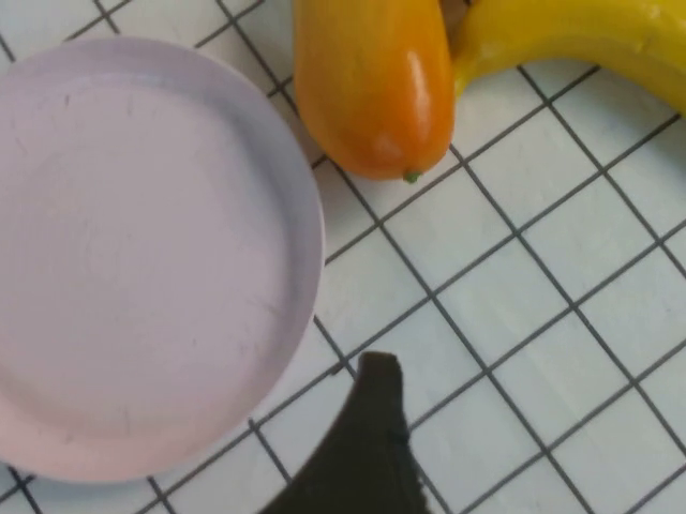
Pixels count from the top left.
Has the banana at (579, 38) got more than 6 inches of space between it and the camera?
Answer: yes
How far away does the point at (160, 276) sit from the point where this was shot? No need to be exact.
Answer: approximately 12 inches
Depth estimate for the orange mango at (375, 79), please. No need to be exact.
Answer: approximately 10 inches
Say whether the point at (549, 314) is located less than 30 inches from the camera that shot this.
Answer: yes
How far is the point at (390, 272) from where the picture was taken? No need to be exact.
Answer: approximately 11 inches
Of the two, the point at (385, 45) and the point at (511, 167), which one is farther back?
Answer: the point at (511, 167)
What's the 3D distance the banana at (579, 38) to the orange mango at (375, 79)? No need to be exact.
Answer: approximately 4 inches
